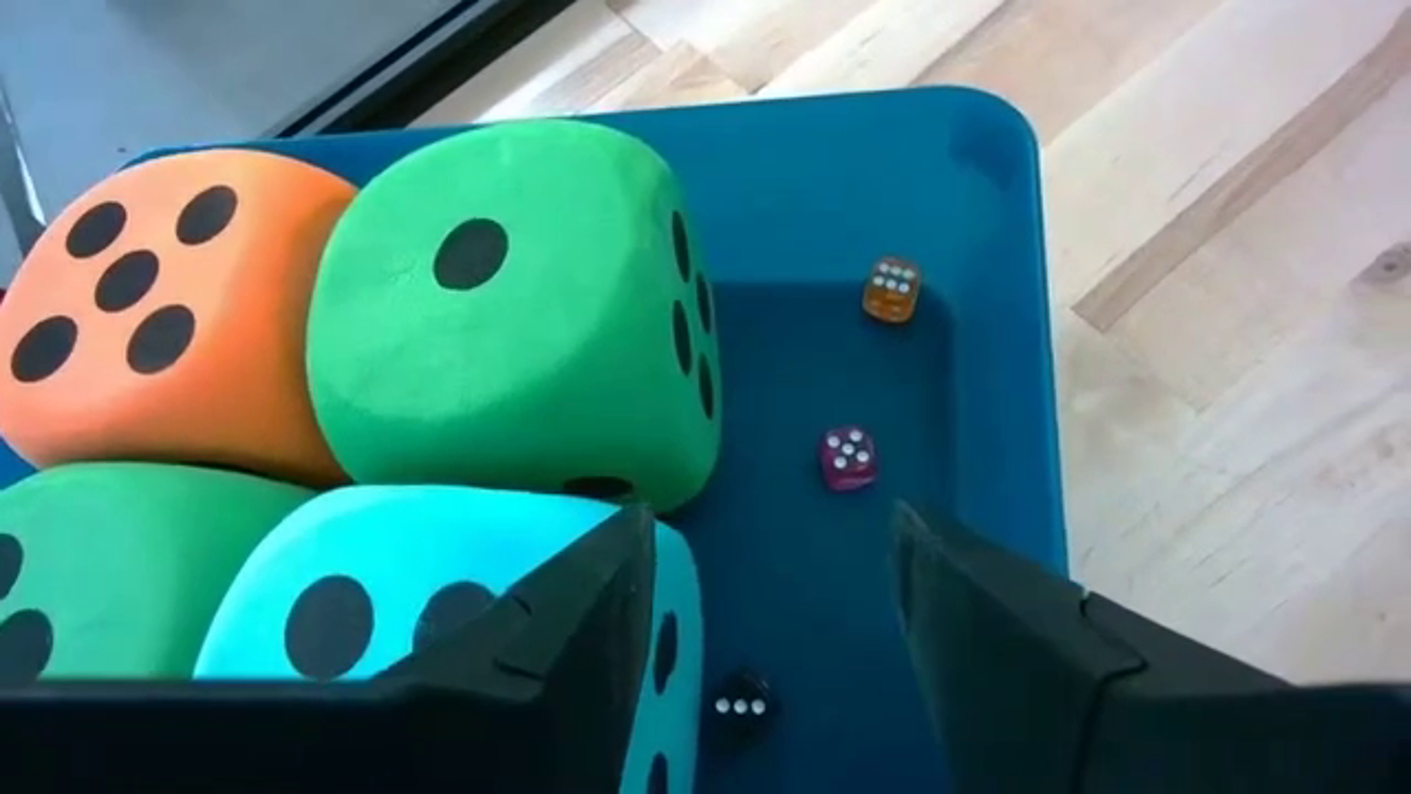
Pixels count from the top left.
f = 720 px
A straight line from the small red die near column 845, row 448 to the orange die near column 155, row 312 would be 169 millimetres long.
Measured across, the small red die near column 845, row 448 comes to 15 millimetres.
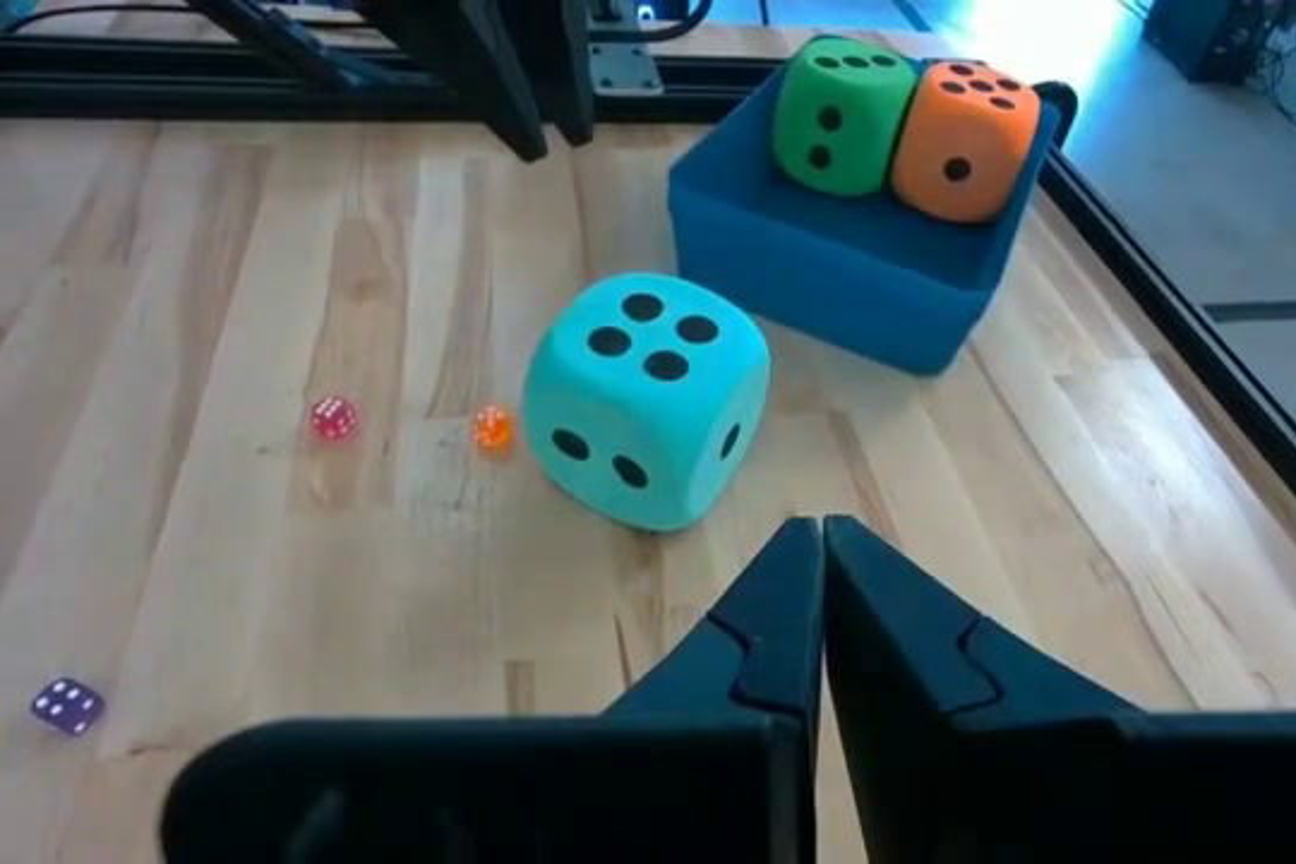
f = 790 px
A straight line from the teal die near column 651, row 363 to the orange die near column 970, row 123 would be 303 millimetres long.
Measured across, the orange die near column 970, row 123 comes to 78 millimetres.
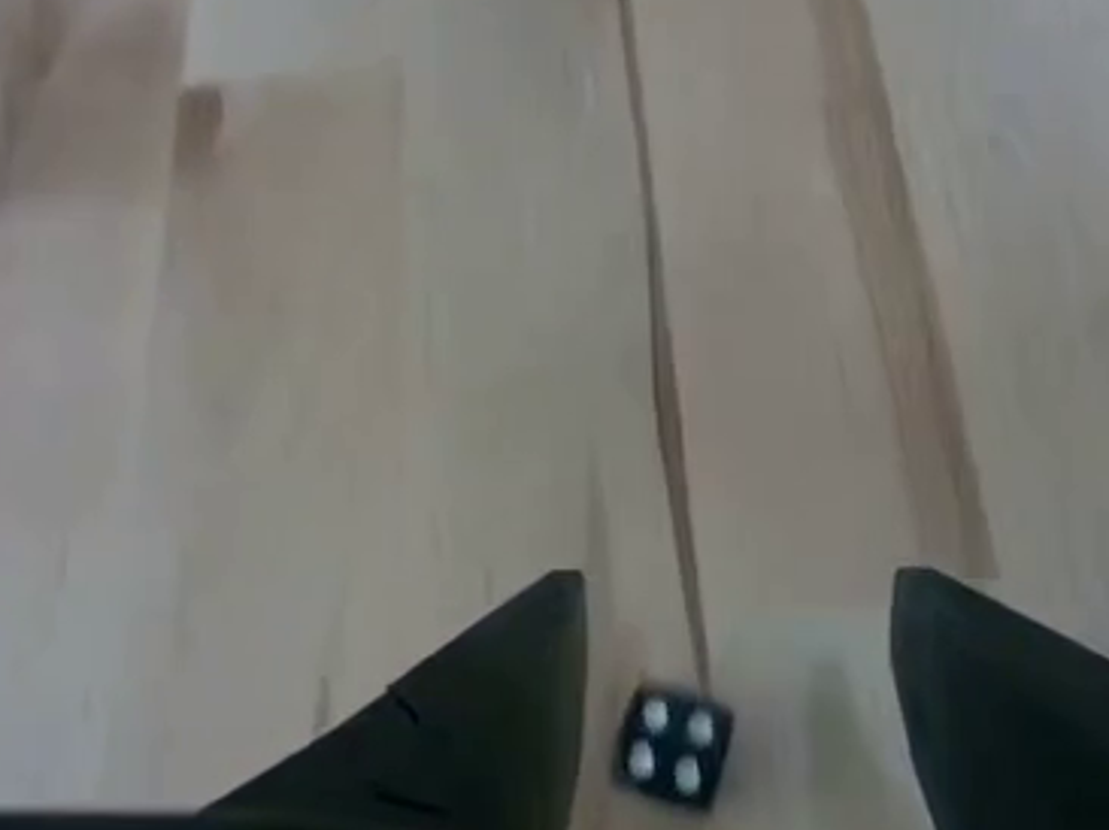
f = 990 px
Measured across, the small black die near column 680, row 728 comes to 15 millimetres.
